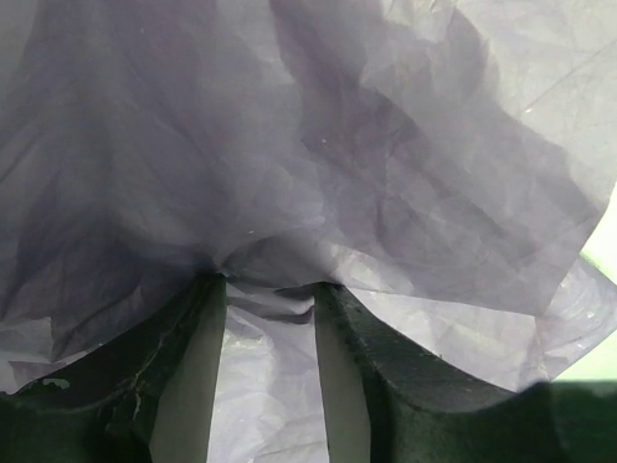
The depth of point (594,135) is 15cm.
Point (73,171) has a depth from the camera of 12cm.
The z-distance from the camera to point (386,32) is 11cm.
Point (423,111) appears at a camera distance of 13cm.
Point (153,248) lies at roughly 14cm from the camera.
